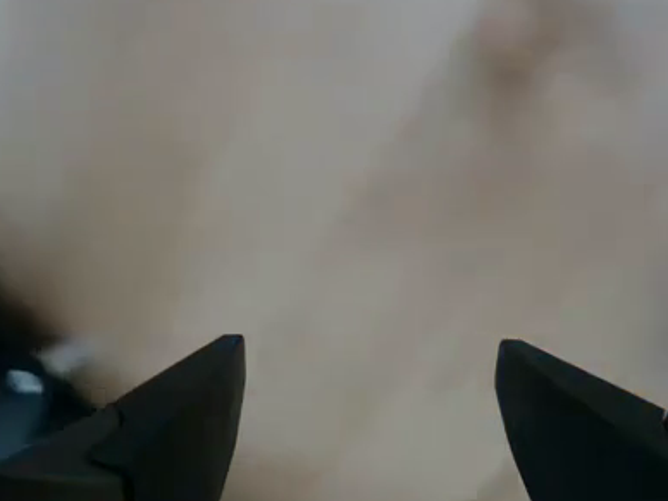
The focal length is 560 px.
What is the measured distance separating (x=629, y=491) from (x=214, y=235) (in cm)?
15.5

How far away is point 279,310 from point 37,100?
120mm

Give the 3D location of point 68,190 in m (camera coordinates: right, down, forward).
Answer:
(-0.102, -0.023, 0.211)

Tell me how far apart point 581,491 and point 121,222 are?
0.178 meters

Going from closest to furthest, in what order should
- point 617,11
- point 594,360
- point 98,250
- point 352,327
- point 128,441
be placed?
1. point 128,441
2. point 617,11
3. point 594,360
4. point 352,327
5. point 98,250

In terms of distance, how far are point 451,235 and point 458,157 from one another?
0.077ft

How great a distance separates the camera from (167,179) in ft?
0.644

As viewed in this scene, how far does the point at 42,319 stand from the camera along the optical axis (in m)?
0.232

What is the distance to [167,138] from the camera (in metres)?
0.192

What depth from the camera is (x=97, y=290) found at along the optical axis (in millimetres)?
219

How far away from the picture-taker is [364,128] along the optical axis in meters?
0.171

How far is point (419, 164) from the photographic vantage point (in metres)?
0.169

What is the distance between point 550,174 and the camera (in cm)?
15.9

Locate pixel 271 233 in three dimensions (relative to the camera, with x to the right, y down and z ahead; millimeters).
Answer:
(-21, -6, 189)

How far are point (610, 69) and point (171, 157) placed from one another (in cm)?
13.7

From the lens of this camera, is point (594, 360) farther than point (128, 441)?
Yes

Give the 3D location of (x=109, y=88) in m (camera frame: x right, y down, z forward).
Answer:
(-0.079, -0.057, 0.194)

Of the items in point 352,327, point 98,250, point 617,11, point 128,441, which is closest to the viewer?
point 128,441

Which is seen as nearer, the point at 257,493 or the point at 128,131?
the point at 128,131

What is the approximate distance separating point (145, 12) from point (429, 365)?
14.9 cm

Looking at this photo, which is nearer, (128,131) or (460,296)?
(460,296)

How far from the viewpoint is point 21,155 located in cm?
21.3

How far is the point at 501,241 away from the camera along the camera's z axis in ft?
0.549
